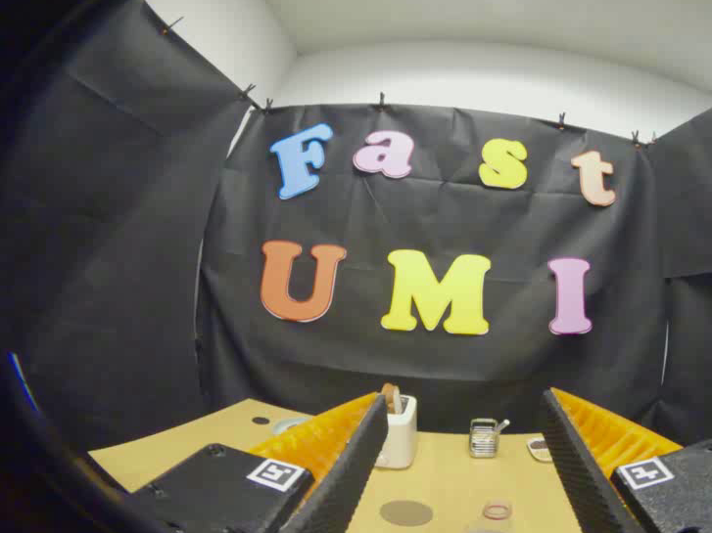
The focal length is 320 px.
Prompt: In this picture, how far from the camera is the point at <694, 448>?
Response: 3.7 centimeters

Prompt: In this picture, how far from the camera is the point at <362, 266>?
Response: 112.0 centimeters

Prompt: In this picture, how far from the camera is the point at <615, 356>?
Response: 77.1 centimeters

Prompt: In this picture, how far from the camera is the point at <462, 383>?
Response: 90.3 centimeters

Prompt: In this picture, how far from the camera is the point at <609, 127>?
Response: 105.5 centimeters

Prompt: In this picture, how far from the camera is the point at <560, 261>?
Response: 92.0 centimeters

